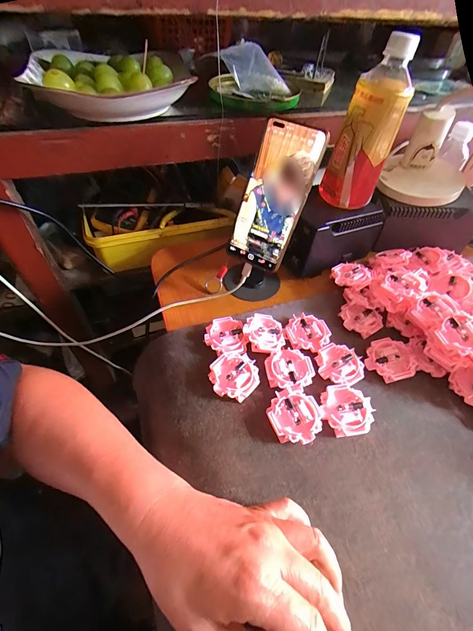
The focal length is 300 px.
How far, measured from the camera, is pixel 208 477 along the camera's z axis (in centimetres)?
27.4

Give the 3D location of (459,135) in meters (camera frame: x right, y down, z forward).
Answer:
(0.375, -0.303, 0.508)

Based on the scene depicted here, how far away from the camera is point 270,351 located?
353mm

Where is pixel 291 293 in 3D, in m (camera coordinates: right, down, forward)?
(0.080, -0.031, 0.437)

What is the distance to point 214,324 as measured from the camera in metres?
0.372

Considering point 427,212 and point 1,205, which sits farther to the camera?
point 427,212

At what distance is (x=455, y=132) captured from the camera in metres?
0.510

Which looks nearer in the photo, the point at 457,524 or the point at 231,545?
the point at 231,545

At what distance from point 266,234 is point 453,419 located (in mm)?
294

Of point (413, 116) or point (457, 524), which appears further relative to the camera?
point (413, 116)

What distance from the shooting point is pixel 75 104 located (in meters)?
0.319

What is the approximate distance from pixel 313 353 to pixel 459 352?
0.496 ft

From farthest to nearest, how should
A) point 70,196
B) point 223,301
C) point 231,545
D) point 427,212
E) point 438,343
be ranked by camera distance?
point 70,196
point 427,212
point 223,301
point 438,343
point 231,545

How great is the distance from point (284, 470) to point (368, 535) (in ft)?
0.270

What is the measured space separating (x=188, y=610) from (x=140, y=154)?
459 mm

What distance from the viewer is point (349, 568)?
0.239 m

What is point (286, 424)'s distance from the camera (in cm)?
30.0

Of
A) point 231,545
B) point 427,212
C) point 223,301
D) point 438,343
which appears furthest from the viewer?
point 427,212

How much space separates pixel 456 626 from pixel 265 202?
413 millimetres

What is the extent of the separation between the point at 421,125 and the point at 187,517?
0.583m

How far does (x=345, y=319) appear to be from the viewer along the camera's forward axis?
15.56 inches

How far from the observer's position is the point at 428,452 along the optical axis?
11.86 inches

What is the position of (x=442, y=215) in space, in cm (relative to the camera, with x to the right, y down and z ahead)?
(31.6, -15.4, 46.4)
